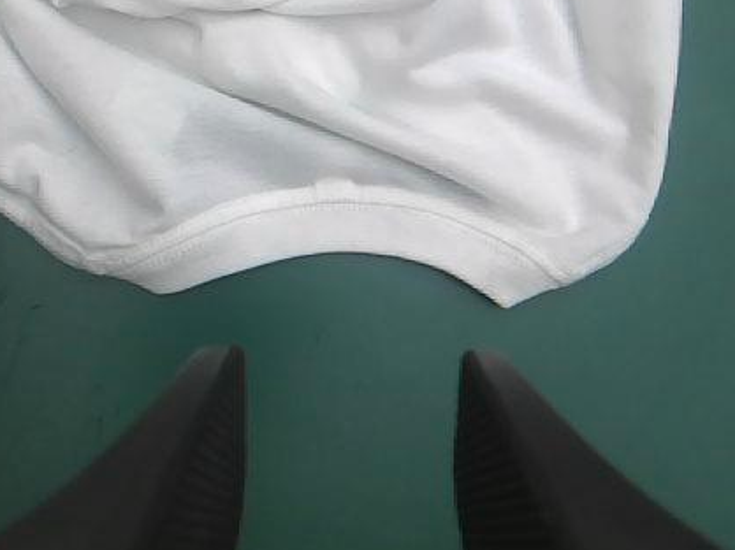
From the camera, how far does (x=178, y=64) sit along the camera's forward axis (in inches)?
12.57

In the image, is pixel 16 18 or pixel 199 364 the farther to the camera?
pixel 16 18

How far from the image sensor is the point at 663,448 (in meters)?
0.366

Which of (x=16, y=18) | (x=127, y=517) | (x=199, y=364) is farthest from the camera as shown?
(x=16, y=18)

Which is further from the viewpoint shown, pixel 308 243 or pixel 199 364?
pixel 308 243

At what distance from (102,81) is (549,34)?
0.580 feet

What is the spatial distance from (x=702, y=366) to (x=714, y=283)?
0.034 metres

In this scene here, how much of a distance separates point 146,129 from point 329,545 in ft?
0.558

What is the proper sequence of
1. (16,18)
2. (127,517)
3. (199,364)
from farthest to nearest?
(16,18) > (199,364) > (127,517)

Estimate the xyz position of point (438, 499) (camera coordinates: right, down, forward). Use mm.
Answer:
(27, 86, 347)

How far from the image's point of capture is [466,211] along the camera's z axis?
0.345 meters

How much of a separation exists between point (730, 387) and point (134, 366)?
0.241m

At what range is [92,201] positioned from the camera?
0.315m

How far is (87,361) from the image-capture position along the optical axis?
1.046ft

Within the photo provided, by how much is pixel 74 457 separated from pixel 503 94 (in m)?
0.213

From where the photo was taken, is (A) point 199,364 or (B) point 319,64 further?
(B) point 319,64

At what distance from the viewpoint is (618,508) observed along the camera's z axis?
8.4cm

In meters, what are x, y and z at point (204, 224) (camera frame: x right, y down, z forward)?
(-0.060, -0.019, 0.321)

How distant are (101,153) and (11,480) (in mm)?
120

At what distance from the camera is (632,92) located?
0.356 meters

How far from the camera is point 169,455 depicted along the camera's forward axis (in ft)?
0.297

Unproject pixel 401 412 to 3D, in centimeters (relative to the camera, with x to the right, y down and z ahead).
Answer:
(1.3, 5.2, 34.3)

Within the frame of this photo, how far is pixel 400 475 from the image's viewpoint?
344 millimetres
